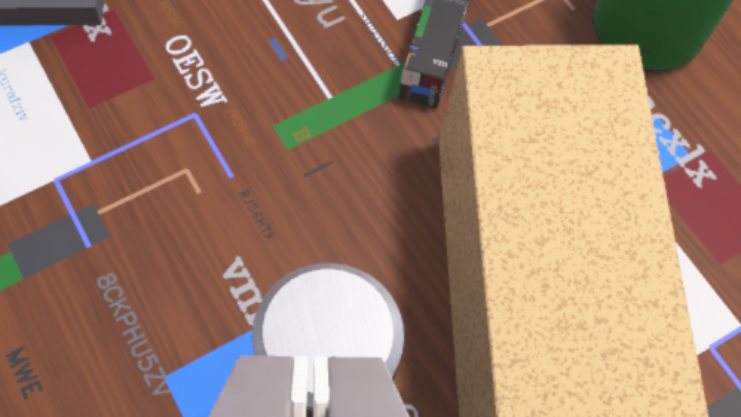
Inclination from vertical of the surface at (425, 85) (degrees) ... 0
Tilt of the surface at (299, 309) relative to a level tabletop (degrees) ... 0
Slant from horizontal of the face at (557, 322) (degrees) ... 0
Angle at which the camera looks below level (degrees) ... 65
